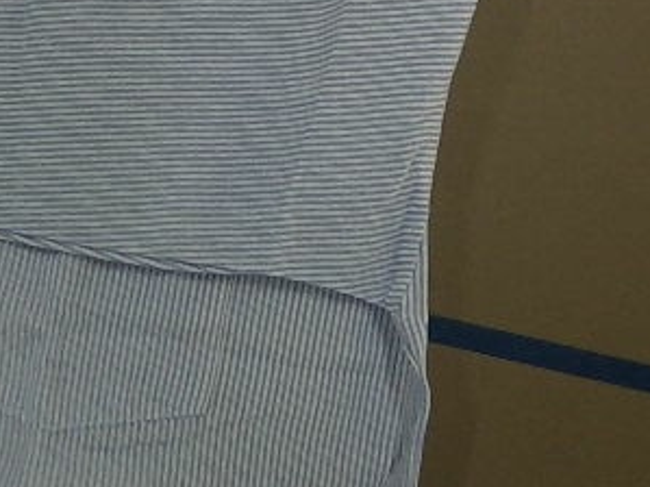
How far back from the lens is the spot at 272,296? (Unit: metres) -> Its depth is about 0.369m.
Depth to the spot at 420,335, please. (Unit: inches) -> I'd estimate 14.3in.
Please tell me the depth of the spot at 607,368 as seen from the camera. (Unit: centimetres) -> The camera is 38.2cm from the spot at 607,368.
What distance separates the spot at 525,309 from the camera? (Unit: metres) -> 0.379m, roughly.
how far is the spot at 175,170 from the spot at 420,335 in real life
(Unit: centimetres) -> approx 10.6cm
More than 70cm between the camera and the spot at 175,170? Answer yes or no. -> no
